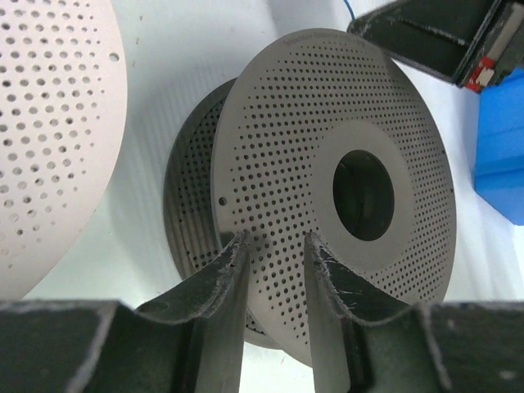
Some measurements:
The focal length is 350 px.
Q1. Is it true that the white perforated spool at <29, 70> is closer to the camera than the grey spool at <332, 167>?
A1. yes

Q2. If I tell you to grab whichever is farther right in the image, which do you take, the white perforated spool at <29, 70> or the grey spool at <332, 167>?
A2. the grey spool

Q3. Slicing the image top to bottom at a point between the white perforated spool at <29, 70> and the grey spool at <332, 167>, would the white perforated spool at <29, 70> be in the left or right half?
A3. left

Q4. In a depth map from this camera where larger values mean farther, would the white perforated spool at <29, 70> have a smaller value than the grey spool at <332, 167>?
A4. yes

